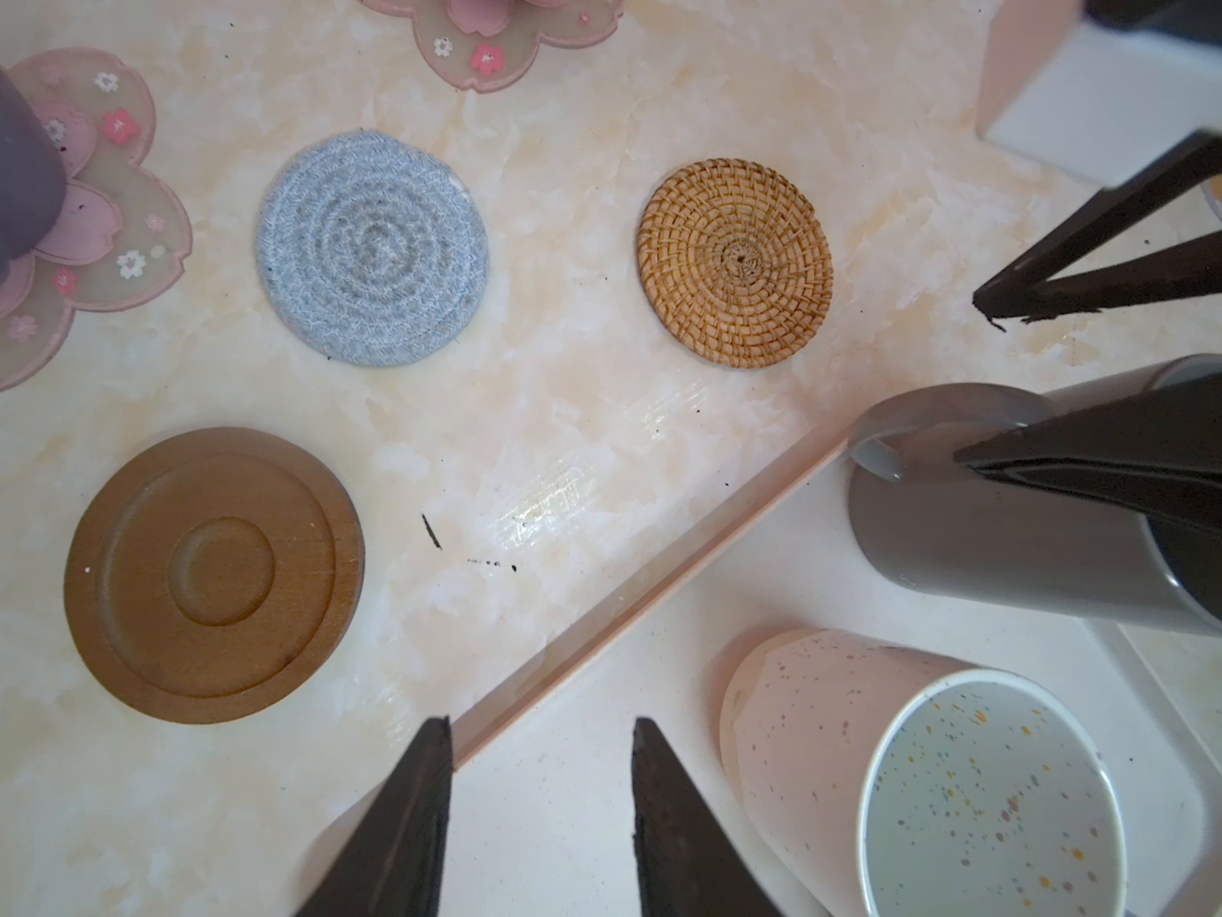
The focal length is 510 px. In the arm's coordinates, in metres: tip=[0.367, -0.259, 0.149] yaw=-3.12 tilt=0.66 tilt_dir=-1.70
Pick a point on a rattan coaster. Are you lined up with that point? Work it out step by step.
Rattan coaster: at (731, 240)
Where the gripper would land if lowered vertically: (496, 632)
Error right in the image ≈ 0.120 m
Error up in the image ≈ 0.182 m
Image right, in the arm's axes = (cos(yaw), sin(yaw)) = (cos(-3.12), sin(-3.12)) = (-1.000, -0.022)
Image up, in the arm's axes = (-sin(yaw), cos(yaw)) = (0.022, -1.000)
Move = error right × image right + error up × image up = 0.120 × (-1.000, -0.022) + 0.182 × (0.022, -1.000) = (-0.116, -0.185) m
New position = tip + move = (0.367, -0.259) + (-0.116, -0.185) = (0.251, -0.444) m
Distance to move = √((-0.116)² + (-0.185)²) = 0.218 m
Lined up (within 0.02 m)? 0.218 ≥ 0.02, so no
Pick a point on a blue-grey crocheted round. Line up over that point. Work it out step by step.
Blue-grey crocheted round: at (370, 240)
Where the gripper would land if lowered vertically: (496, 632)
Error right in the image ≈ -0.061 m
Error up in the image ≈ 0.166 m
Image right, in the arm's axes = (cos(yaw), sin(yaw)) = (cos(-3.12), sin(-3.12)) = (-1.000, -0.022)
Image up, in the arm's axes = (-sin(yaw), cos(yaw)) = (0.022, -1.000)
Move = error right × image right + error up × image up = -0.061 × (-1.000, -0.022) + 0.166 × (0.022, -1.000) = (0.065, -0.165) m
New position = tip + move = (0.367, -0.259) + (0.065, -0.165) = (0.432, -0.424) m
Distance to move = √(0.065² + (-0.165)²) = 0.177 m
Lined up to begin with (within 0.02 m)? 0.177 ≥ 0.02, so no
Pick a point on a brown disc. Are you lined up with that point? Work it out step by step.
Brown disc: at (211, 587)
Where the gripper would land if lowered vertically: (496, 632)
Error right in the image ≈ -0.117 m
Error up in the image ≈ 0.021 m
Image right, in the arm's axes = (cos(yaw), sin(yaw)) = (cos(-3.12), sin(-3.12)) = (-1.000, -0.022)
Image up, in the arm's axes = (-sin(yaw), cos(yaw)) = (0.022, -1.000)
Move = error right × image right + error up × image up = -0.117 × (-1.000, -0.022) + 0.021 × (0.022, -1.000) = (0.117, -0.018) m
New position = tip + move = (0.367, -0.259) + (0.117, -0.018) = (0.484, -0.277) m
Distance to move = √(0.117² + (-0.018)²) = 0.118 m
Lined up (within 0.02 m)? 0.118 ≥ 0.02, so no
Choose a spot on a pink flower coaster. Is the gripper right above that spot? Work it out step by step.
Pink flower coaster: at (105, 262)
Where the gripper would land if lowered vertically: (496, 632)
Error right in the image ≈ -0.175 m
Error up in the image ≈ 0.151 m
Image right, in the arm's axes = (cos(yaw), sin(yaw)) = (cos(-3.12), sin(-3.12)) = (-1.000, -0.022)
Image up, in the arm's axes = (-sin(yaw), cos(yaw)) = (0.022, -1.000)
Move = error right × image right + error up × image up = -0.175 × (-1.000, -0.022) + 0.151 × (0.022, -1.000) = (0.178, -0.147) m
New position = tip + move = (0.367, -0.259) + (0.178, -0.147) = (0.545, -0.406) m
Distance to move = √(0.178² + (-0.147)²) = 0.231 m
Lined up (within 0.02 m)? 0.231 ≥ 0.02, so no
